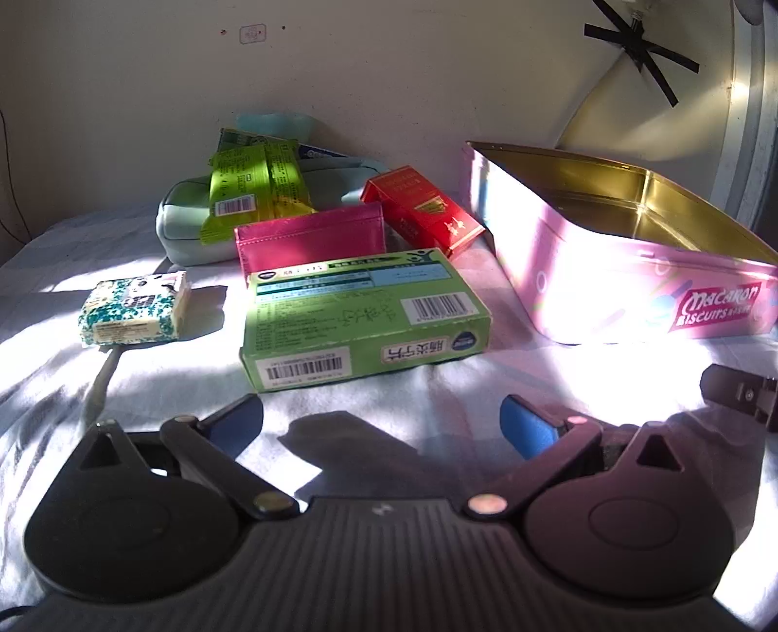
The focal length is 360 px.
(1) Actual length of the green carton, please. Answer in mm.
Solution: 121
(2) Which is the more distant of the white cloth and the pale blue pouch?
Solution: pale blue pouch
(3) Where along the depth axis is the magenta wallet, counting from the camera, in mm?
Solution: 227
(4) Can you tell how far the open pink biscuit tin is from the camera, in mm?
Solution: 177
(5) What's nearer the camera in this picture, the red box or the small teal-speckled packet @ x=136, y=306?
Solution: small teal-speckled packet
